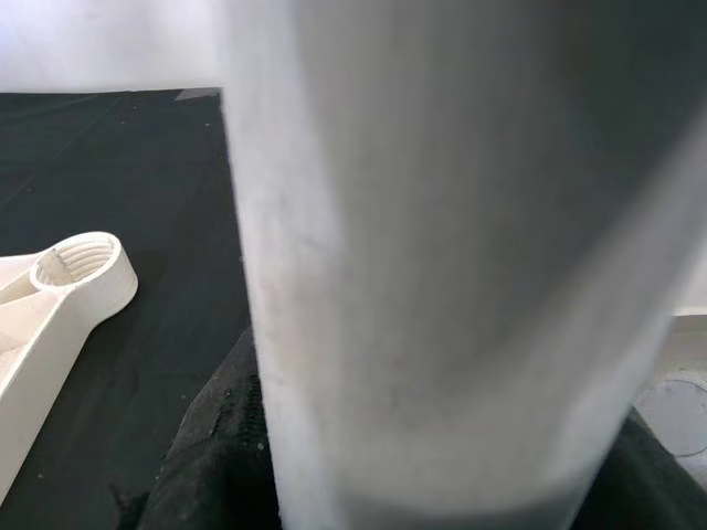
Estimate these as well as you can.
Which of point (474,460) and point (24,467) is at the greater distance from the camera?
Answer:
point (24,467)
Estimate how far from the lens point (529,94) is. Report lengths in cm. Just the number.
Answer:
4.2
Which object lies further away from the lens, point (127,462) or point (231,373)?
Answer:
point (127,462)
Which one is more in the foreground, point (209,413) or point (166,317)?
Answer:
point (209,413)
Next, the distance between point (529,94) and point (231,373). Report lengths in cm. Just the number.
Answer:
5.7
